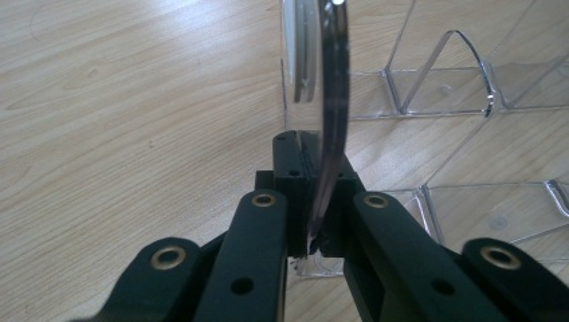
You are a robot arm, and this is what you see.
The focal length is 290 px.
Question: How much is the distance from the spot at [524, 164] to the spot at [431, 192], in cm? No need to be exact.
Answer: about 7 centimeters

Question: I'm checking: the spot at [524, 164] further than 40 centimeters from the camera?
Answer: no

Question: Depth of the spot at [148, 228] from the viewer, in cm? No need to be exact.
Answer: about 17 centimeters

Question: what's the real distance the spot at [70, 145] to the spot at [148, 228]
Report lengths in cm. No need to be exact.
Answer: about 9 centimeters

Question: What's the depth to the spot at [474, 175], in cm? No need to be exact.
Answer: about 18 centimeters

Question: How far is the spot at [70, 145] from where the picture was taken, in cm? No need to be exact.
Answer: about 20 centimeters

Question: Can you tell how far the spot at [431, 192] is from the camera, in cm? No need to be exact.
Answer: about 18 centimeters

